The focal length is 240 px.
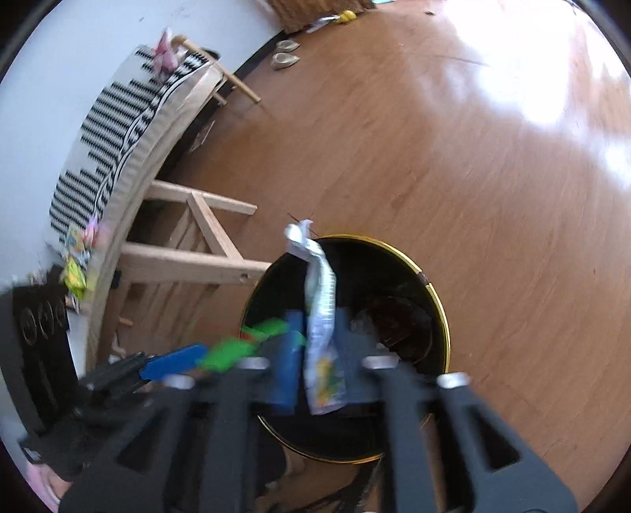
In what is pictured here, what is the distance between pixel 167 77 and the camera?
80.2 centimetres

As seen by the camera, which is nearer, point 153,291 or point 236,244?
point 153,291

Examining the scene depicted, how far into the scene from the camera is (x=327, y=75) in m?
0.88

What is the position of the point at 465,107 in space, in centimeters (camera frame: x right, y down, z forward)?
(42.5, -43.3, 49.3)

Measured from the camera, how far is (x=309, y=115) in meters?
0.83

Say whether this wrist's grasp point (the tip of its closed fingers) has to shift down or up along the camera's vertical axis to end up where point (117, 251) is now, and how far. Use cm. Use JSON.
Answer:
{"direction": "up", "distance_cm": 4.3}

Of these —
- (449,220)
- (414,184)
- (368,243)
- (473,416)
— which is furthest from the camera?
(414,184)

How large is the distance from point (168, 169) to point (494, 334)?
2079mm

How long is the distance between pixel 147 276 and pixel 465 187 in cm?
62.6

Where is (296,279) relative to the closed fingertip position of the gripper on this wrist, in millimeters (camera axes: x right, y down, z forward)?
(-29, -8, 193)

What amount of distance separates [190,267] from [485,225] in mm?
549

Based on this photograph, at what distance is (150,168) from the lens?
163mm

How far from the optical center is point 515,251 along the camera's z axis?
0.36 meters

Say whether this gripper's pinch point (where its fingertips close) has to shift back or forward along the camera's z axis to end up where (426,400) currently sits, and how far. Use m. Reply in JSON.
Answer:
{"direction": "back", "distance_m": 0.068}

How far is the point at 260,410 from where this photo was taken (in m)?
0.06

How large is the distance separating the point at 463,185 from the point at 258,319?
19.63 inches

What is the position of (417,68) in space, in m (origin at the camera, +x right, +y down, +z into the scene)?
(0.369, -0.697, 0.622)

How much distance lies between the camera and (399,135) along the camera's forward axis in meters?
0.59

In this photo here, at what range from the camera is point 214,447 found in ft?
0.13

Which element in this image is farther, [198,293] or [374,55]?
[374,55]

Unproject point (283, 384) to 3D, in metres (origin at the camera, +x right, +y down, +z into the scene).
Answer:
(-0.011, 0.042, 0.072)

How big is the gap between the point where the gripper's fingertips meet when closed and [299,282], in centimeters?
20.1

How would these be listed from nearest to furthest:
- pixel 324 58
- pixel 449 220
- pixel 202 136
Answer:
pixel 449 220 → pixel 324 58 → pixel 202 136

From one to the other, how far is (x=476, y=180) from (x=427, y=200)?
134 mm

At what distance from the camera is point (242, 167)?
94.9 cm

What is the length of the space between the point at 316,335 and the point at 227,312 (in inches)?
26.76

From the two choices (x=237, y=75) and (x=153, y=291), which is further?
(x=237, y=75)
